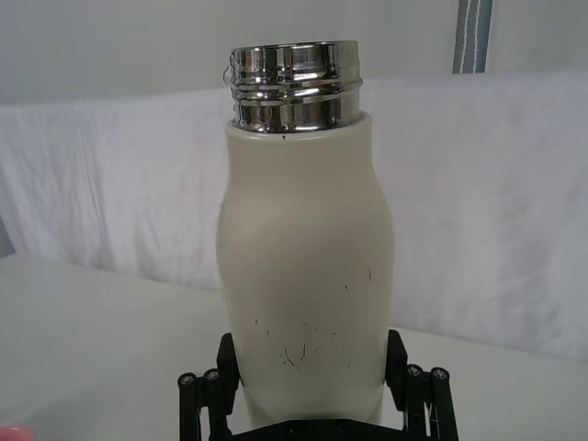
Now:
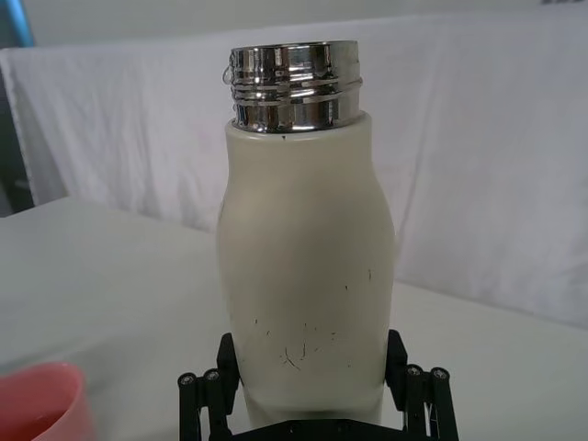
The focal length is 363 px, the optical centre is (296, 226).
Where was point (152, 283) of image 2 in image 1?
[108, 338]
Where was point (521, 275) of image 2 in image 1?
[461, 303]
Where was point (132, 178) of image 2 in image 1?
[86, 232]
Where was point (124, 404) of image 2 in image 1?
out of view
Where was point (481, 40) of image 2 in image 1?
[405, 102]
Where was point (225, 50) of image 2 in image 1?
[179, 109]
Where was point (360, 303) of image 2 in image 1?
moved
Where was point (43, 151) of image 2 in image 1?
out of view
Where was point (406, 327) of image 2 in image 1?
hidden
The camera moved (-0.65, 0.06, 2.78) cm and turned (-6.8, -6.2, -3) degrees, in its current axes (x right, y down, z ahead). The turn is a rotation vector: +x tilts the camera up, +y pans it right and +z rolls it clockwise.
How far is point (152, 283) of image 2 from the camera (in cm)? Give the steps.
Match in image 1: (108, 338)
Lens distortion: small
With the camera's turn undone = (108, 338) rotated by (6.8, 6.2, 3) degrees = (156, 280)
Parallax in x = 156 - 152 = 4 px, too small to triangulate
Estimated depth ≈ 49.2 cm
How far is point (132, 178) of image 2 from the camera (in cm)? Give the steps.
Match in image 1: (86, 232)
Lens distortion: small
With the camera's turn undone = (86, 232) rotated by (6.8, 6.2, 3) degrees = (135, 180)
Parallax in x = 135 - 132 = 3 px, too small to triangulate
Estimated depth ≈ 76.0 cm
